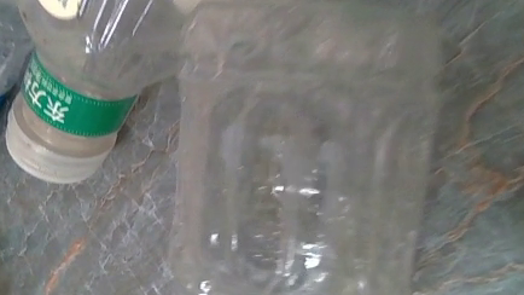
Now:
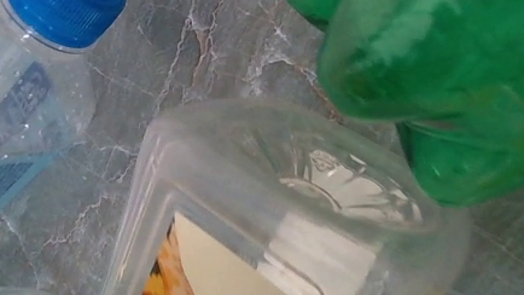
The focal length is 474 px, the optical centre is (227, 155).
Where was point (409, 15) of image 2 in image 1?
out of view
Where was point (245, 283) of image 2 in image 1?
out of view
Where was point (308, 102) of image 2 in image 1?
out of view
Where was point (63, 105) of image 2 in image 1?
out of view
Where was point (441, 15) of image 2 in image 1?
out of view
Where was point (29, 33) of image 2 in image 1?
out of view
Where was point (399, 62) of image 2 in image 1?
out of view
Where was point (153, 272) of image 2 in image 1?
out of view
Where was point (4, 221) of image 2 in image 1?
out of view
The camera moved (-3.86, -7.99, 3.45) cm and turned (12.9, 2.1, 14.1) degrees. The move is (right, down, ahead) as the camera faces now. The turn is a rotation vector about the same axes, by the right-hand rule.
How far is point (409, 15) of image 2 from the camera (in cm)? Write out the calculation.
Same point in image 1: out of view, so can't triangulate
Depth: about 6.0 cm
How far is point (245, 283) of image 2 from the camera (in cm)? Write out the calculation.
Same point in image 1: out of view, so can't triangulate
Depth: about 7.2 cm
